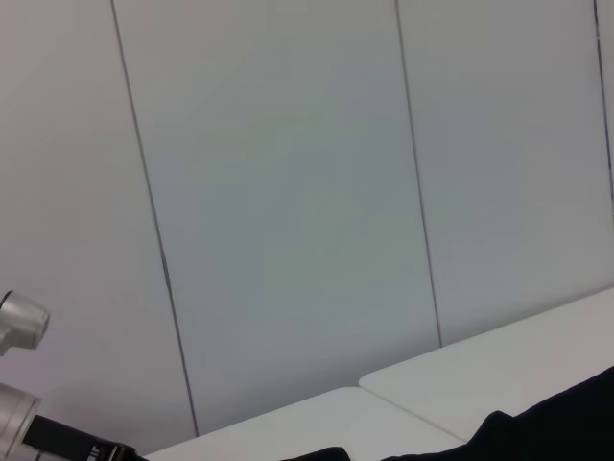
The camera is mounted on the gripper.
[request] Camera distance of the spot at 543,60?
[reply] The estimated depth of the spot at 543,60 from the camera is 0.956m.
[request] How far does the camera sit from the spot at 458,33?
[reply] The depth at the spot at 458,33 is 0.887m.
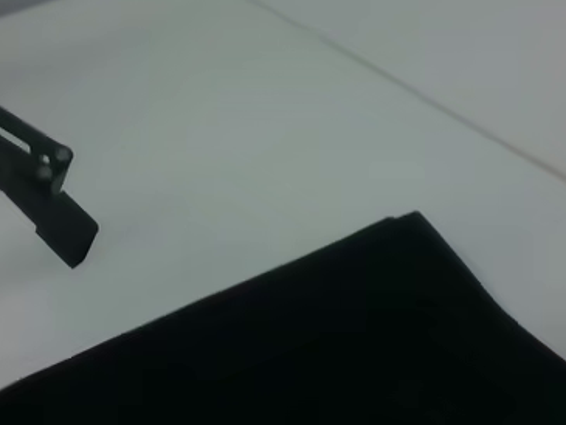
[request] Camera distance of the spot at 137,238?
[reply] The estimated depth of the spot at 137,238 from the camera is 0.475m.
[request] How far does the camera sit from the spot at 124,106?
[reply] The depth at the spot at 124,106 is 0.590m.
